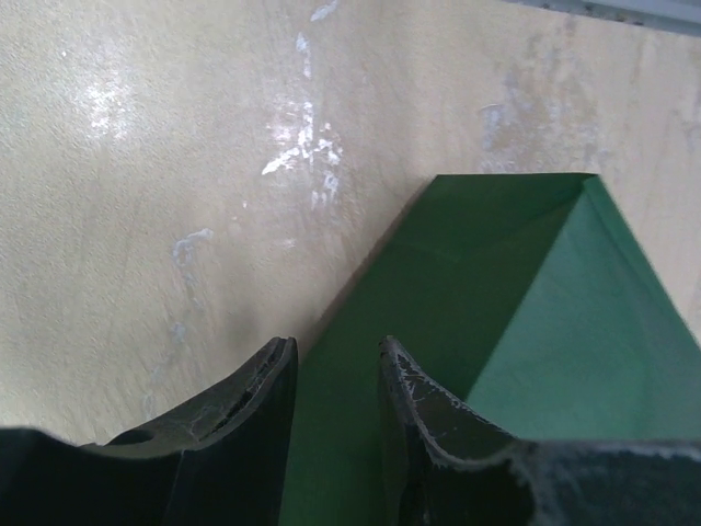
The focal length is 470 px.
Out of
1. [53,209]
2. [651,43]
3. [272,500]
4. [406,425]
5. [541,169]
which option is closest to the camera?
[406,425]

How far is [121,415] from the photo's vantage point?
0.183m

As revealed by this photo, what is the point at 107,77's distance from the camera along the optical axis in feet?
0.534

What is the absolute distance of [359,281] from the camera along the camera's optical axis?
0.722ft

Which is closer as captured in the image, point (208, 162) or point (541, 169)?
point (208, 162)

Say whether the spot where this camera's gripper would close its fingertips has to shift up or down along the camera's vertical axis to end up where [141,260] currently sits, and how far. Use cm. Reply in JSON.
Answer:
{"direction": "up", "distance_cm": 2.6}

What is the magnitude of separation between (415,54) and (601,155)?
0.143m

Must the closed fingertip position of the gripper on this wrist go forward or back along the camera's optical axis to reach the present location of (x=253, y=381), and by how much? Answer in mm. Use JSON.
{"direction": "back", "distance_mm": 46}

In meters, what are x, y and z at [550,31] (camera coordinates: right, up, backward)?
(0.107, 0.123, -0.249)

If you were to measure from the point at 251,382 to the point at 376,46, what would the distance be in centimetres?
16.2

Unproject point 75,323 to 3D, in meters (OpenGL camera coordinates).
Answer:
(-0.100, -0.022, -0.171)

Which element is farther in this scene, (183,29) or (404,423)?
(183,29)

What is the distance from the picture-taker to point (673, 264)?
0.338m

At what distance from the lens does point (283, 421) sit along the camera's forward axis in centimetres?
11.9

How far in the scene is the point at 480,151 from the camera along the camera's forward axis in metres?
0.241

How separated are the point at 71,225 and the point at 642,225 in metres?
0.331

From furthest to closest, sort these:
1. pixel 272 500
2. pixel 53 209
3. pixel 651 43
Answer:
pixel 651 43 > pixel 53 209 > pixel 272 500

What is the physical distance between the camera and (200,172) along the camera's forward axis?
0.182 m

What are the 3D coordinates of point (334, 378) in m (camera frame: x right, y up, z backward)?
(-0.006, -0.045, -0.182)

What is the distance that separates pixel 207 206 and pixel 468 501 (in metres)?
0.161

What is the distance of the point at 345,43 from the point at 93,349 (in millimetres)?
157

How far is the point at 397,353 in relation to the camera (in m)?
0.124

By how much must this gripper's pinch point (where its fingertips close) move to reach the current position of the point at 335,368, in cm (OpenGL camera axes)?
(-0.1, -1.6, -3.8)

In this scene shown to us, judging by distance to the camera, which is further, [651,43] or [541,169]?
[651,43]

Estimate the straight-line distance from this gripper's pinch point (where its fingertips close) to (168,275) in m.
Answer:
0.077

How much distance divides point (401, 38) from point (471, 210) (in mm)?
85

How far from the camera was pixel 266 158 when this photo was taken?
192mm
